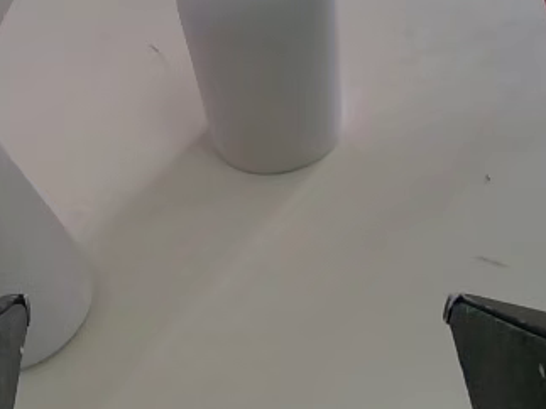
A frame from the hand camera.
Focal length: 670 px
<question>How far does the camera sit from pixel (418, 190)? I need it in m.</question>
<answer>Approximately 0.348 m.</answer>
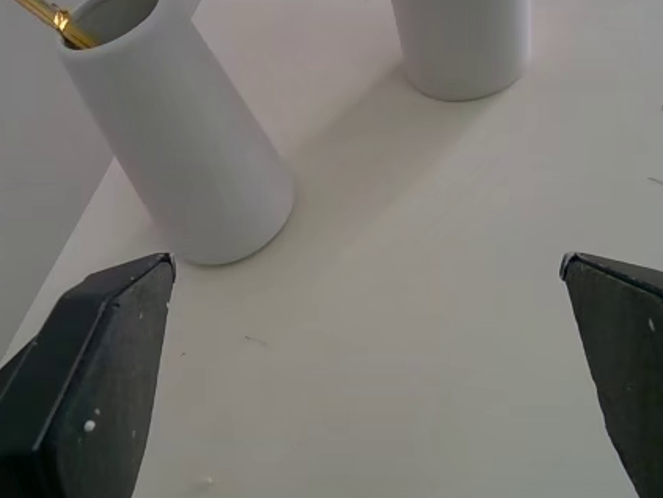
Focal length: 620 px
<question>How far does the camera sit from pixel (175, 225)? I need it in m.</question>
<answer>Approximately 0.321 m.</answer>
